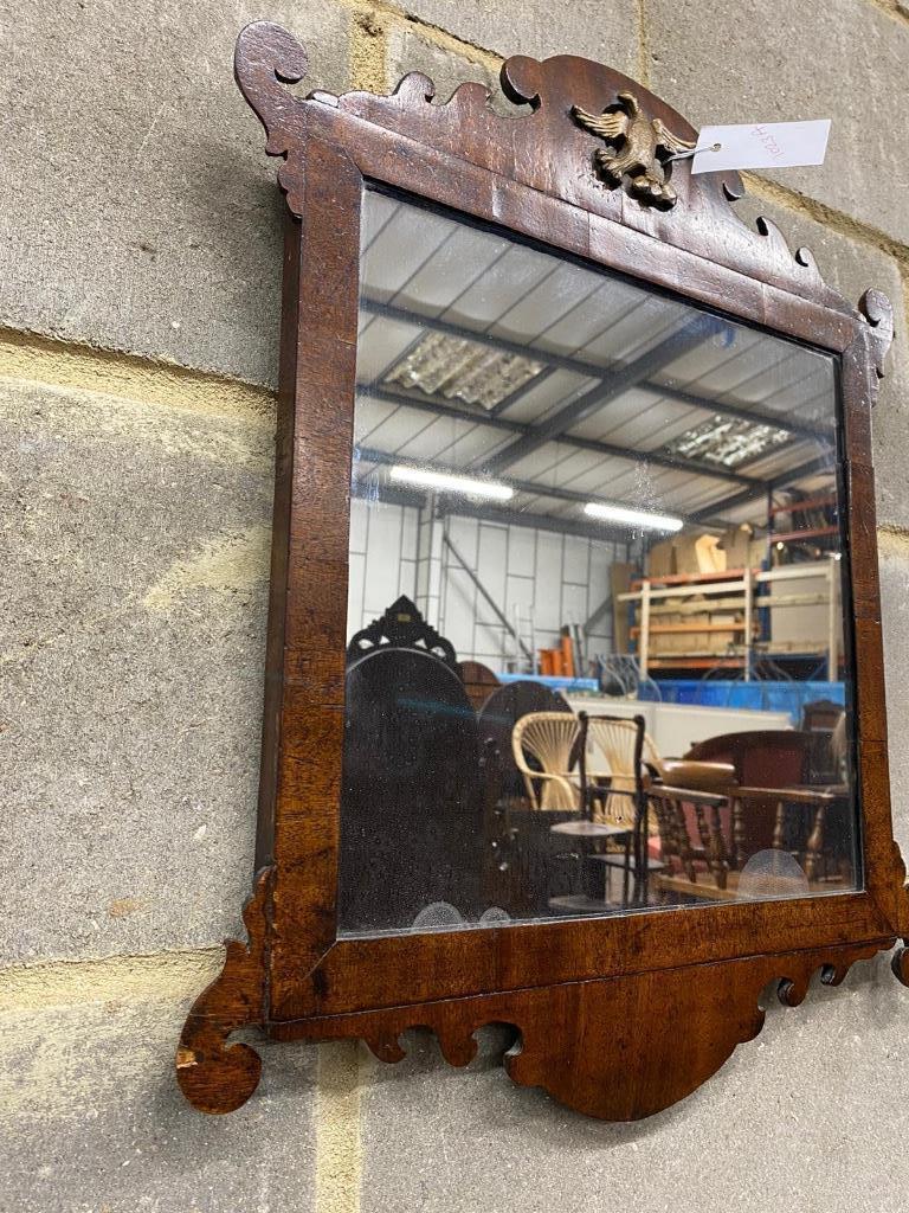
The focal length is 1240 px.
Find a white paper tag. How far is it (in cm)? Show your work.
Position in the image: (761, 146)
Opposite edges: (695, 152), (826, 139)
Span in the image = √((826 − 695)² + (152 − 139)²) = 132 px
True span ≈ 7.0 cm
Distance from the camera = focal length × true span ÷ span in the image = 1240 × 7.0 ÷ 132 = 65.8 cm
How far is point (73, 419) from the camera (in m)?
0.517
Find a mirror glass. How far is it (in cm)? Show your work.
Position in the image: (582, 597)
Opposite edges: (527, 245), (630, 906)
Span in the image = √((630 − 527)² + (906 − 245)²) = 669 px
True span ≈ 32.9 cm
Distance from the camera = focal length × true span ÷ span in the image = 1240 × 32.9 ÷ 669 = 61.0 cm
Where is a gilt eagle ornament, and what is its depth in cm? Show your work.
Position in the image: (634, 149)
Opposite edges: (579, 106), (675, 201)
Span in the image = √((675 − 579)² + (201 − 106)²) = 135 px
True span ≈ 7.0 cm
Distance from the camera = focal length × true span ÷ span in the image = 1240 × 7.0 ÷ 135 = 64.3 cm
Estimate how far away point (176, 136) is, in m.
0.549
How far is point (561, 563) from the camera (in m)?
0.603
